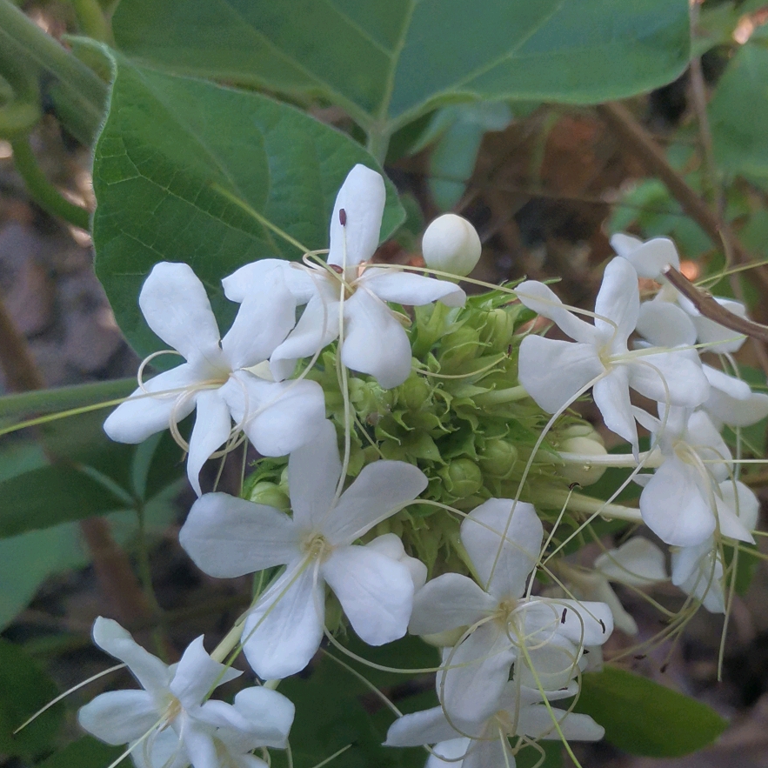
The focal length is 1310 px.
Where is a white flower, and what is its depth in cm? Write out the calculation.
Pixel: (312, 554)
Edge pixels: (210, 575), (425, 484)
Span in the image = √((425 − 210)² + (575 − 484)²) = 233 px
Actual span ≈ 3.0 cm
Distance = focal length × actual span ÷ span in the image = 1310 × 3.0 ÷ 233 = 16.9 cm
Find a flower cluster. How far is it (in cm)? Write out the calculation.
Pixel: (429, 493)
Edge pixels: (79, 717), (737, 337)
Span in the image = √((737 − 79)² + (717 − 337)²) = 760 px
Actual span ≈ 10.6 cm
Distance = focal length × actual span ÷ span in the image = 1310 × 10.6 ÷ 760 = 18.3 cm
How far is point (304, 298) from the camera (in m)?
0.173
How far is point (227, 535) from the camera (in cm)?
16.6
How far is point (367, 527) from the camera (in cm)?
17.3
